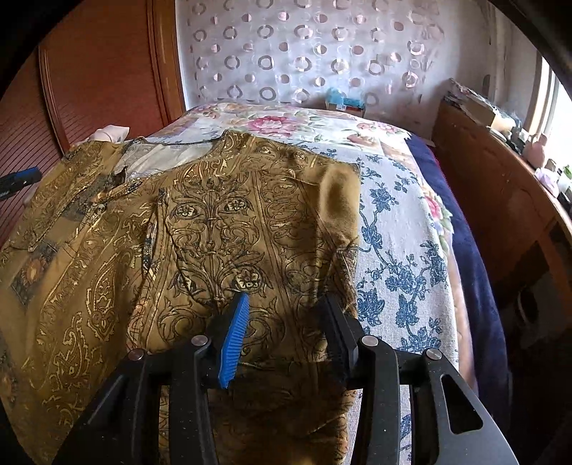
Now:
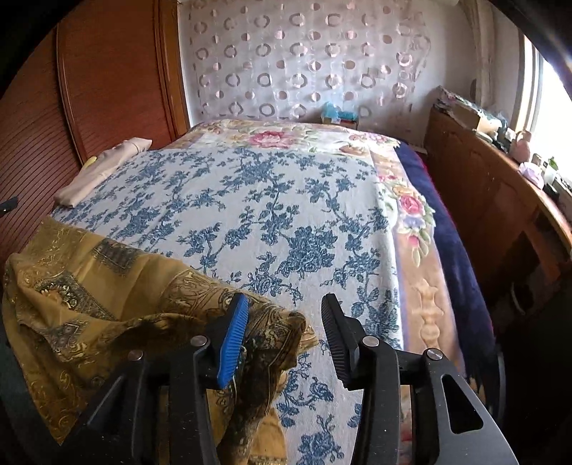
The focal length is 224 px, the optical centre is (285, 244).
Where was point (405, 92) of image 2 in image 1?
[415, 81]
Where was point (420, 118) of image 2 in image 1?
[429, 110]
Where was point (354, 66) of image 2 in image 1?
[362, 52]
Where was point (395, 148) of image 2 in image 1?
[406, 140]
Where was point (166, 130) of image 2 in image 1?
[157, 114]
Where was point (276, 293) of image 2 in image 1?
hidden
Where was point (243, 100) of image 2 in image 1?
[243, 84]
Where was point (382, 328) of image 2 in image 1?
hidden
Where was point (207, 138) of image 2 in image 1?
[202, 123]
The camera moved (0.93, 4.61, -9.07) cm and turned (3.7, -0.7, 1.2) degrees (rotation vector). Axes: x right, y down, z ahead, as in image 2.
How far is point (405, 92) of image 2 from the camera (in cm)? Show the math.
Same point in image 1: (415, 81)
Lens distortion: too large to triangulate
Depth ≈ 138.6 cm
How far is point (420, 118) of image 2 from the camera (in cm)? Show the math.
Same point in image 1: (429, 110)
Lens distortion: too large to triangulate
Depth ≈ 151.1 cm
